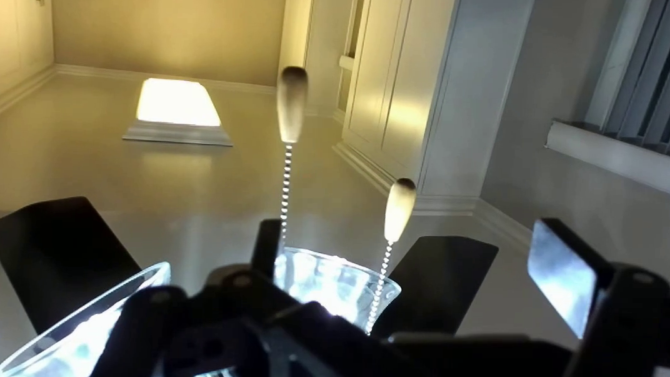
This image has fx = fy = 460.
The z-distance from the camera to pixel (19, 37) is two hundred fifty-nine centimetres.
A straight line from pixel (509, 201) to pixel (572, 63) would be fifty-six centimetres long.
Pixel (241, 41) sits four hundred five centimetres from the camera.
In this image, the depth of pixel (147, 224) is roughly one hundred forty centimetres.
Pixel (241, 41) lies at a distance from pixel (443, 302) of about three hundred seventy-eight centimetres.
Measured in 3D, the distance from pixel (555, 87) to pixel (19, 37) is two hundred eighty centimetres.
